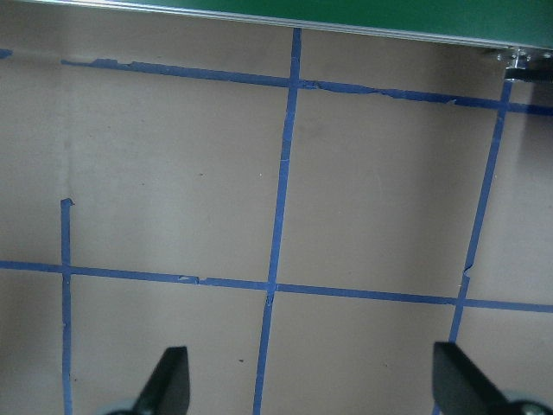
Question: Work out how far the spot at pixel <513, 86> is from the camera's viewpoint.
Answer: 44.6 centimetres

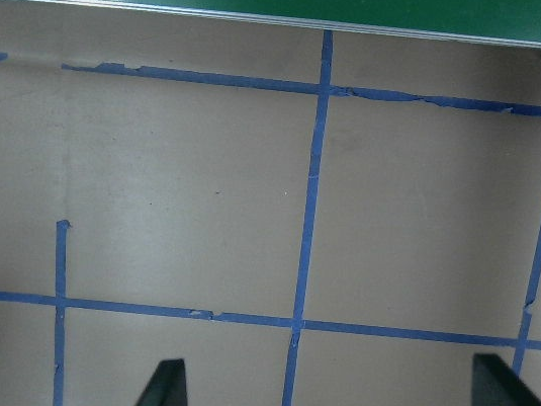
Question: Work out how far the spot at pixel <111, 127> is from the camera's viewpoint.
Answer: 46.1 centimetres

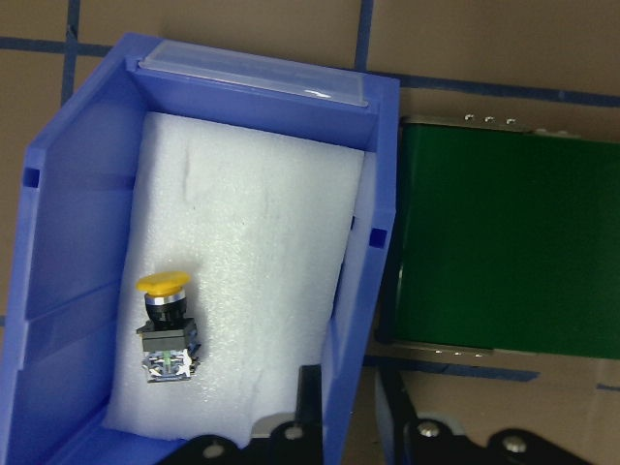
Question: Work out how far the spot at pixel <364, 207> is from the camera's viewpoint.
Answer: 28.7 centimetres

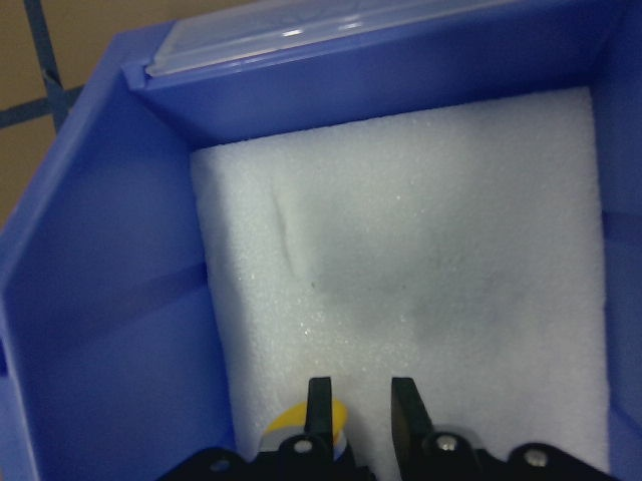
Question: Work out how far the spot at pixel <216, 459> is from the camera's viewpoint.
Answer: 10.6 centimetres

